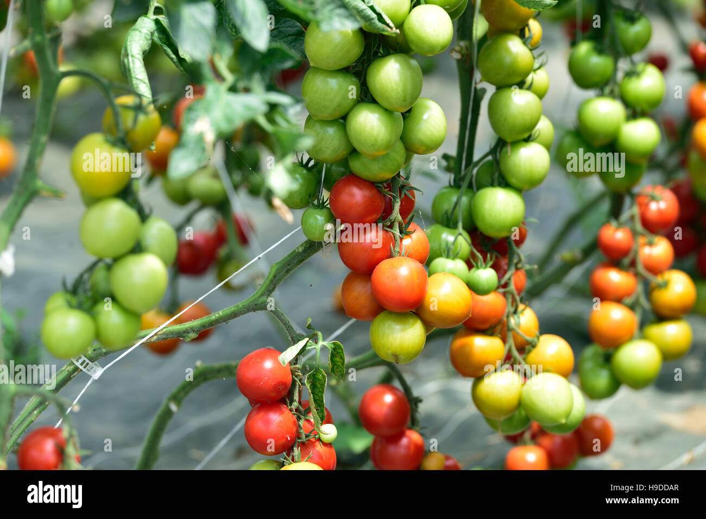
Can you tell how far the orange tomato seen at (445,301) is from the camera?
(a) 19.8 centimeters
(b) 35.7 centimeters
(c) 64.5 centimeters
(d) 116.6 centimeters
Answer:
c
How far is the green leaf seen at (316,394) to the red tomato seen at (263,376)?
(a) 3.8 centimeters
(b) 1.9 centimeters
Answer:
a
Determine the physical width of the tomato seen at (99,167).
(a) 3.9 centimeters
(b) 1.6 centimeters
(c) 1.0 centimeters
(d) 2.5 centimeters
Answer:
a
